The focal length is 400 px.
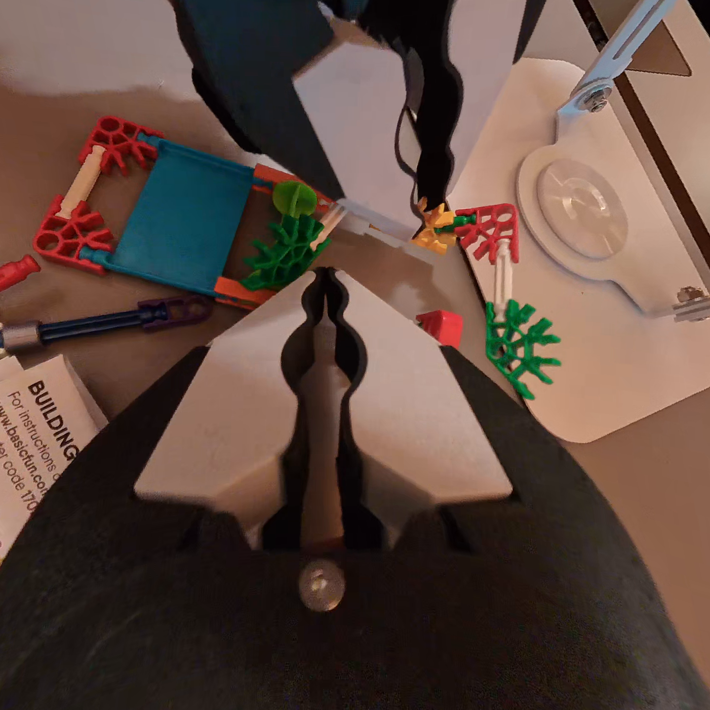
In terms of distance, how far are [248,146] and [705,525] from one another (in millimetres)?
272

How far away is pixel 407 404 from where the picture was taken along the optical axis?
3.24 inches

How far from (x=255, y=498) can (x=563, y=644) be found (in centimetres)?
4.5

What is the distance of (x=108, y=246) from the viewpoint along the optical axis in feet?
0.431

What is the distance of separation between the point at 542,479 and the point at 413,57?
11.8 cm

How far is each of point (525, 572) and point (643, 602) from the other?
14mm

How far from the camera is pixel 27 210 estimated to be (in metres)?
0.128

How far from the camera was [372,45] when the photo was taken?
77 mm

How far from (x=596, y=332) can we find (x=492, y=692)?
209 millimetres

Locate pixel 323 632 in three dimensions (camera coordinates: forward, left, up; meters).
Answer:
(0.049, 0.004, -0.031)

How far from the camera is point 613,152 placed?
0.260m

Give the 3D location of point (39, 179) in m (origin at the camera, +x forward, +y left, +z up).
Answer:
(0.130, 0.116, 0.064)

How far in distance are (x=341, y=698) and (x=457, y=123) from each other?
0.422 feet

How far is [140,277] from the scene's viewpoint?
0.454ft

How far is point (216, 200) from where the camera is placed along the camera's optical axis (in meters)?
0.149

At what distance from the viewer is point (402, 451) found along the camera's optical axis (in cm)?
7.4

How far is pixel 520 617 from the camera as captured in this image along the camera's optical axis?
5.2 centimetres

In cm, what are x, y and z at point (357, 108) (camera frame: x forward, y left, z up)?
(8.7, 0.0, 5.8)
